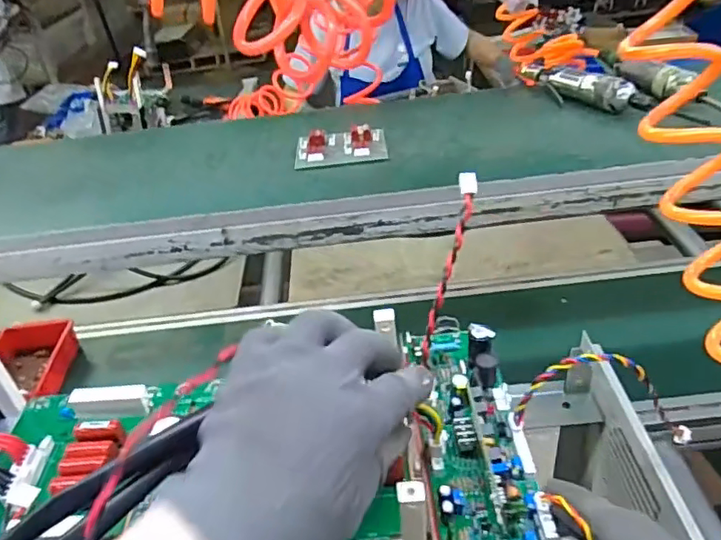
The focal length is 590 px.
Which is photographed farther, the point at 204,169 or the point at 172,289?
the point at 172,289

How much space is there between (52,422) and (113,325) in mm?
723

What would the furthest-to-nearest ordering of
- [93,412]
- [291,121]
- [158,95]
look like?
[158,95]
[291,121]
[93,412]

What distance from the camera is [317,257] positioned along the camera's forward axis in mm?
1229

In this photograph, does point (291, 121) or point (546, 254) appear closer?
point (291, 121)

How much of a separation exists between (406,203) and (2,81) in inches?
85.20

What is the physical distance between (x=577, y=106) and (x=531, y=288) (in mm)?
402

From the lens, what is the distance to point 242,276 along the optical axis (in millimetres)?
1249

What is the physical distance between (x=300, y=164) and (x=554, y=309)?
593mm

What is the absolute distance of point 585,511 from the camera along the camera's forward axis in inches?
11.67

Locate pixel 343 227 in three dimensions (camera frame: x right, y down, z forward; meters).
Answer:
(-0.019, -0.049, 0.678)

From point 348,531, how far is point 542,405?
0.356 metres

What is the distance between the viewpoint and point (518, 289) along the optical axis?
1.105 meters

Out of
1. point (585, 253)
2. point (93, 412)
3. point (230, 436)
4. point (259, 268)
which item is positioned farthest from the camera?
point (259, 268)

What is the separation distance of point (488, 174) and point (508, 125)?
0.157 metres

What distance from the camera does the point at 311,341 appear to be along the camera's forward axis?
28.4 centimetres

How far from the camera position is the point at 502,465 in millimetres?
311

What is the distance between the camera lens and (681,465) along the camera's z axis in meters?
0.795

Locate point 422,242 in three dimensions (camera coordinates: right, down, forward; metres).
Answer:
(0.123, -0.055, 1.169)

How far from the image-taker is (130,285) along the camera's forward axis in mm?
1224

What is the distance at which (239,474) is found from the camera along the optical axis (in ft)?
0.796

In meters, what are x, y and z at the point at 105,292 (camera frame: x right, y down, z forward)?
(-0.528, 0.047, 1.215)

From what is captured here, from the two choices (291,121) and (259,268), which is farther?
(259,268)
